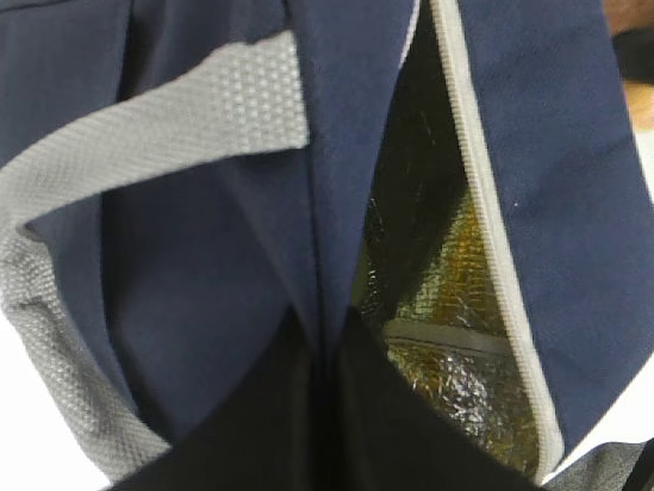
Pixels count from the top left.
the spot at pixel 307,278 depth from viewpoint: 10.8cm
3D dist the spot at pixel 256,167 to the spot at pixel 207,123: 1.2cm
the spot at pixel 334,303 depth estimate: 10.8cm
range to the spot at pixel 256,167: 11.1cm
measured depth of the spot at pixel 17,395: 29.3cm
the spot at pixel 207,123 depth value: 10.7cm
